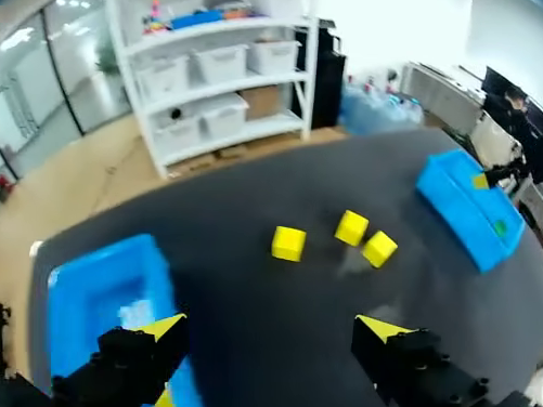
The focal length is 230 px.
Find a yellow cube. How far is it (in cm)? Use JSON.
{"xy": [288, 240], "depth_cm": 27.7}
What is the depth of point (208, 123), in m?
1.28
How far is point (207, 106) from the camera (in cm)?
126.2
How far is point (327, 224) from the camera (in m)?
0.33
